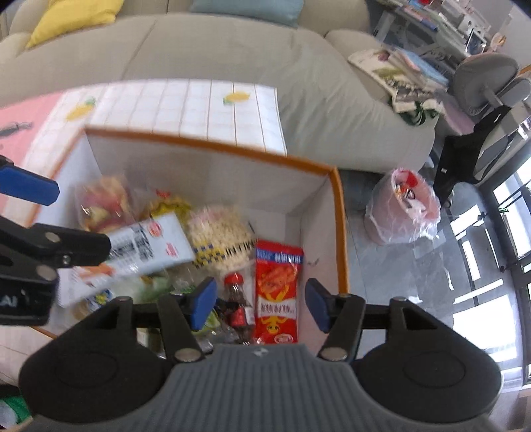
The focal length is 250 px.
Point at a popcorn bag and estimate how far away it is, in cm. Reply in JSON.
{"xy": [220, 232], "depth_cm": 27.4}
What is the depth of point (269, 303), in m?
0.269
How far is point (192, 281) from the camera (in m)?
0.236
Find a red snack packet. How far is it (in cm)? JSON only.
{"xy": [277, 292], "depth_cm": 27.7}
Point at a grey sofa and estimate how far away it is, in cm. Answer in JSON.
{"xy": [216, 56], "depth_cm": 52.2}
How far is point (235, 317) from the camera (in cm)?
23.4
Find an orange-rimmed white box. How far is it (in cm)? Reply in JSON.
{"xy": [212, 146], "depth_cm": 23.9}
